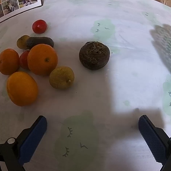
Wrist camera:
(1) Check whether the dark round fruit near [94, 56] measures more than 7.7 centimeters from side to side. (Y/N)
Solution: N.
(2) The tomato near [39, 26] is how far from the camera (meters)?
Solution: About 0.173 meters.
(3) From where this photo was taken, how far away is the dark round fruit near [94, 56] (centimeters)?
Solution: About 12.9 centimeters.
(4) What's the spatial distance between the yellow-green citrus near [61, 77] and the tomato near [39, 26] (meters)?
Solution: About 0.134 meters.
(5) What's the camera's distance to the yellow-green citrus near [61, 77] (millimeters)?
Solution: About 115 millimeters.
